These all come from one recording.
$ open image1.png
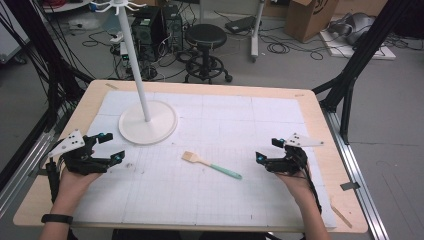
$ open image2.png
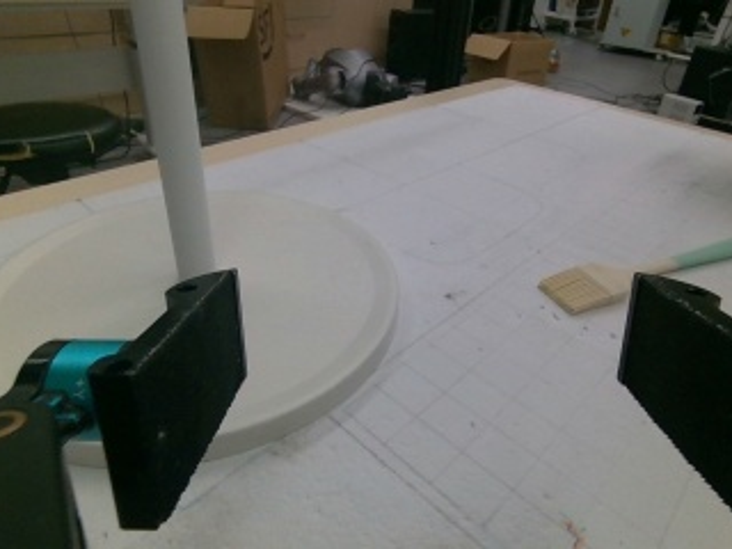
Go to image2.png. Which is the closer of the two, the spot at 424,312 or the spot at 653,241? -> the spot at 424,312
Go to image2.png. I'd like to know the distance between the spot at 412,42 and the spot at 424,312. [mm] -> ~3237 mm
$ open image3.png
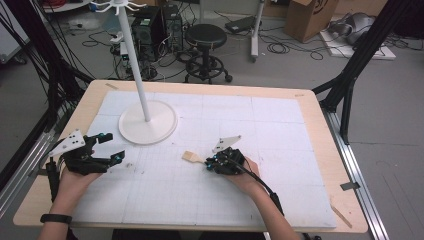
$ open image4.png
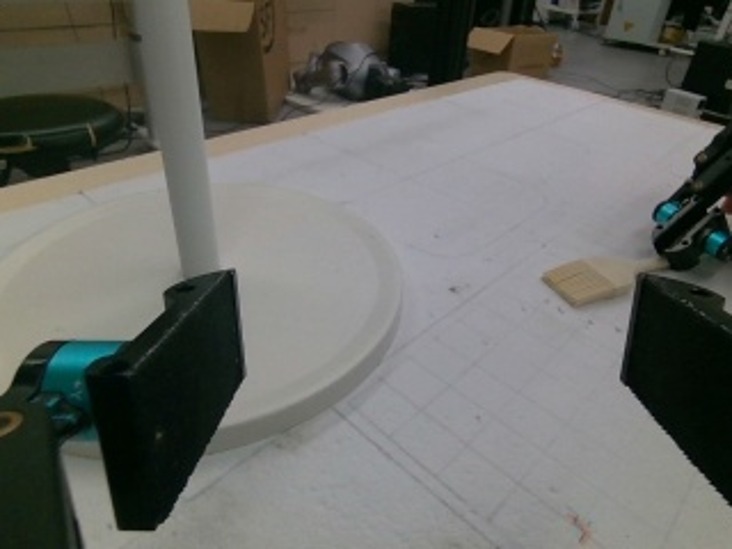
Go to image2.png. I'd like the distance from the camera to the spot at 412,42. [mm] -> ~3127 mm
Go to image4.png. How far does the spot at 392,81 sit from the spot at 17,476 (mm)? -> ~2651 mm
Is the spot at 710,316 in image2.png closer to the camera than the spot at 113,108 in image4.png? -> yes
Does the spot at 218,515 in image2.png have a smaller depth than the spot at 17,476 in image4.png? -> no
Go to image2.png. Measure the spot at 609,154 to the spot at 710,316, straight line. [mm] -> ~474 mm
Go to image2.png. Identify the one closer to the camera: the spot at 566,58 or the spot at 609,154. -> the spot at 609,154
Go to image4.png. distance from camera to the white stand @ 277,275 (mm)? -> ~263 mm
